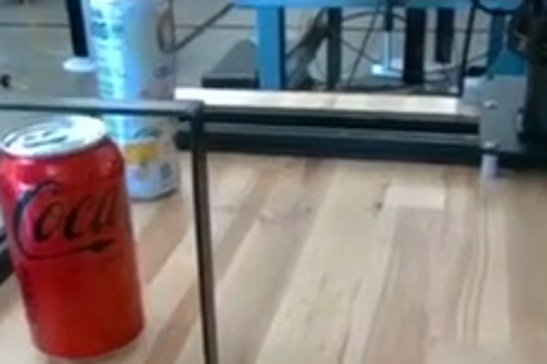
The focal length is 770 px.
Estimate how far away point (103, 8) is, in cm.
53.9
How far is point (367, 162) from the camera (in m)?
0.662
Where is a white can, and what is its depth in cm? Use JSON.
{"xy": [131, 5], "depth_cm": 53.5}
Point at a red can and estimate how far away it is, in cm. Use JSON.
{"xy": [63, 196], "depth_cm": 37.4}
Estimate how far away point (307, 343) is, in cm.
43.6
